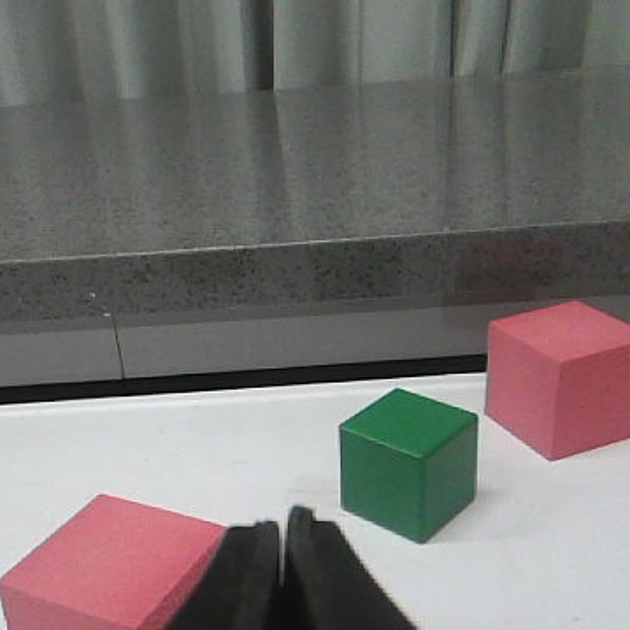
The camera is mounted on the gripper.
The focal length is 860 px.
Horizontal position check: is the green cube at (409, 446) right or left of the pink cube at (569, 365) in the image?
Left
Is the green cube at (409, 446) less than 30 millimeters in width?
No
